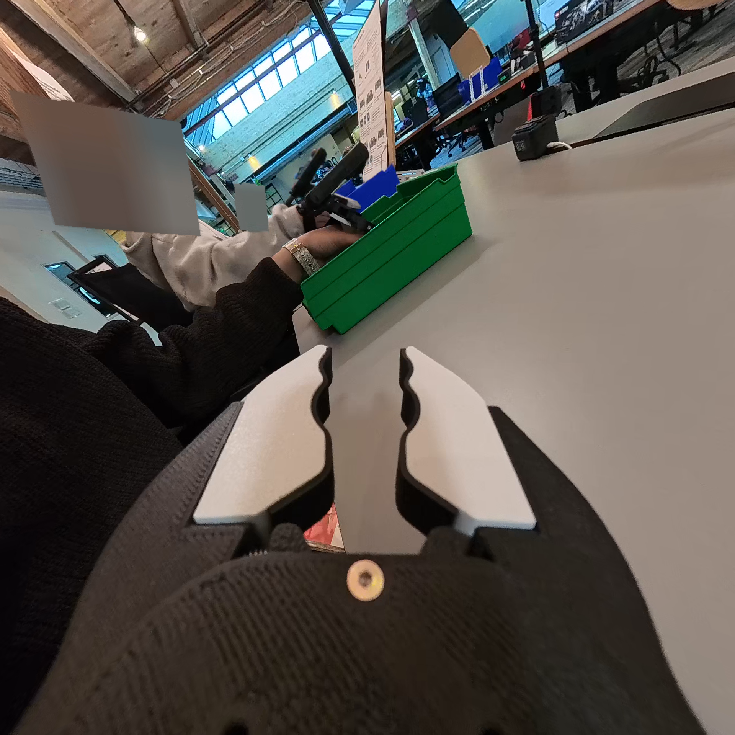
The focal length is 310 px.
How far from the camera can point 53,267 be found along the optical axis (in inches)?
139.47

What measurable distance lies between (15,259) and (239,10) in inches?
173.02

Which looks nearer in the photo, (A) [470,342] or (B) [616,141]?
(A) [470,342]

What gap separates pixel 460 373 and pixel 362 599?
24.1cm

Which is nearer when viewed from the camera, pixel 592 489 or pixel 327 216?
pixel 592 489

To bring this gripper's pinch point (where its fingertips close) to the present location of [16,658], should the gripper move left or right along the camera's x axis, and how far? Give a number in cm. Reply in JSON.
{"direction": "left", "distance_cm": 19.5}

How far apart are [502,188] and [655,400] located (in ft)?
1.800

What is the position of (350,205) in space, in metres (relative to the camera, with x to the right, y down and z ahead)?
(-0.026, -0.252, 0.479)

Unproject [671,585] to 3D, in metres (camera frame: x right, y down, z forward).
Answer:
(0.118, 0.085, 0.120)

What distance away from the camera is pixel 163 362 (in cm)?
41.2

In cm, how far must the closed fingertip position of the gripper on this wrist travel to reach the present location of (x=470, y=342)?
18.2

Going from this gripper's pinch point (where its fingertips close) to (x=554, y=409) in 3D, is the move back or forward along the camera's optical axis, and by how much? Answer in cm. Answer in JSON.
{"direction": "forward", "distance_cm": 5.4}

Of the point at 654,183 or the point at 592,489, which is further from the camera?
the point at 654,183

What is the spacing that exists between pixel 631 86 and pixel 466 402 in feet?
9.252

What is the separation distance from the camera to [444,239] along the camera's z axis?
473 mm

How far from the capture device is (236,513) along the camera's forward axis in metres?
0.064

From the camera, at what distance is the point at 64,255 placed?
3.806 meters

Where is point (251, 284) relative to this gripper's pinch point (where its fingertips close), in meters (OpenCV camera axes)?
(-0.177, -0.119, 0.325)

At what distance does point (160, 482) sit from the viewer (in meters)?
0.070

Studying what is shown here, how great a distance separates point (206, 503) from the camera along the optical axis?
0.216ft

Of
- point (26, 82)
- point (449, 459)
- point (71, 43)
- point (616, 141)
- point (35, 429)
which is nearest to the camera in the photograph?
point (449, 459)

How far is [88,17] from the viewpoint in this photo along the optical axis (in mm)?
3121

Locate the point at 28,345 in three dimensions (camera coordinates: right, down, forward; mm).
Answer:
(-296, -20, 269)

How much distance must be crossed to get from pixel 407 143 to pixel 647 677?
4840mm

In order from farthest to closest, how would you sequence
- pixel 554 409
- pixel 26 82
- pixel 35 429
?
pixel 26 82 → pixel 35 429 → pixel 554 409

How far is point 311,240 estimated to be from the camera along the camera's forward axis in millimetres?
479

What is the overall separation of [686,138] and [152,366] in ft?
2.273
